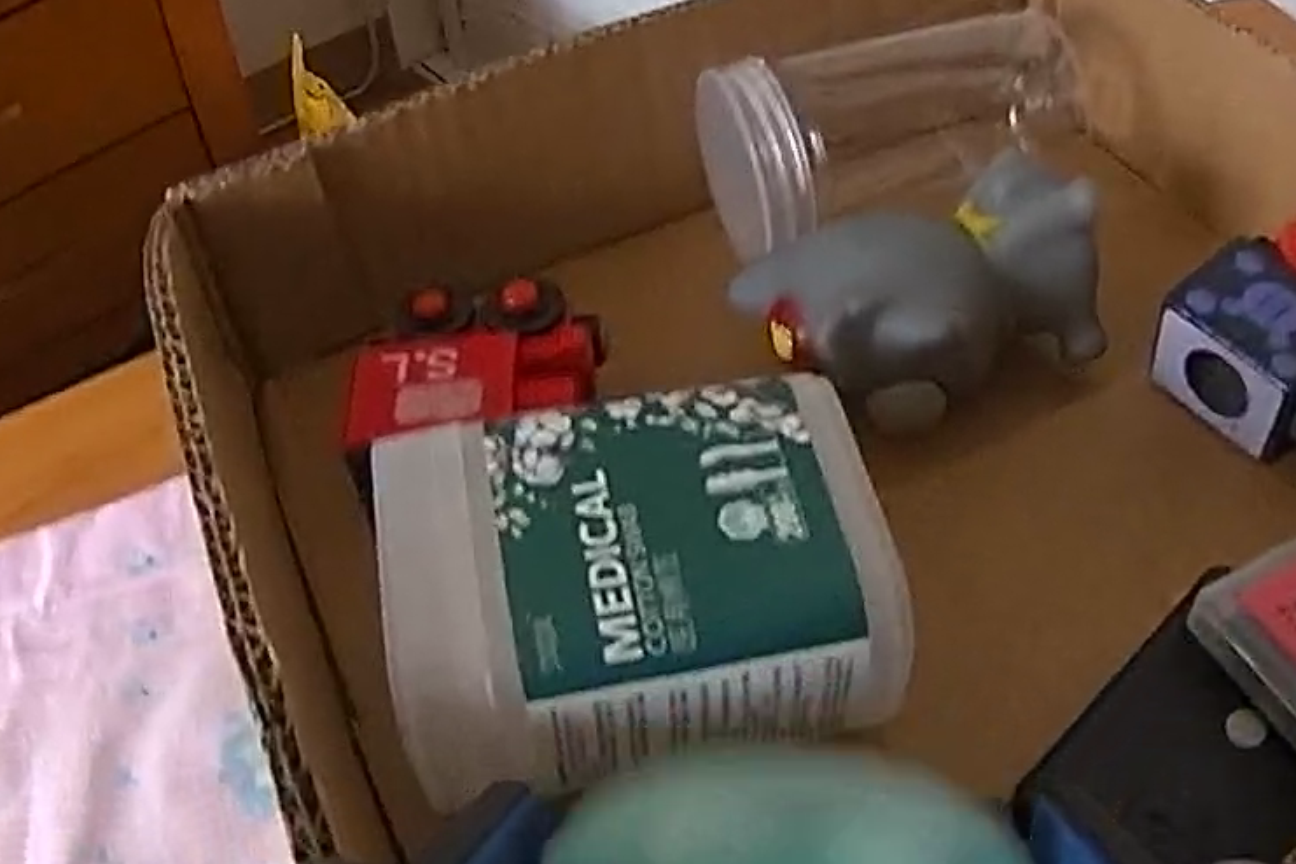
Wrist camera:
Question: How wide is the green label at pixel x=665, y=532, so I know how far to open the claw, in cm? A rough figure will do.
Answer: 5 cm.

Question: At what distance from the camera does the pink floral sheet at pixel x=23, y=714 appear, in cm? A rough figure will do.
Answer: 26 cm.

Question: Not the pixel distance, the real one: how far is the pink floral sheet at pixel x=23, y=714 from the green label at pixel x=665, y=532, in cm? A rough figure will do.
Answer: 17 cm.

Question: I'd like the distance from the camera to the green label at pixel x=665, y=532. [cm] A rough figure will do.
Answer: 21 cm.

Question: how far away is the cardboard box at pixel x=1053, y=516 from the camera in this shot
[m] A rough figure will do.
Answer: 0.27 m.

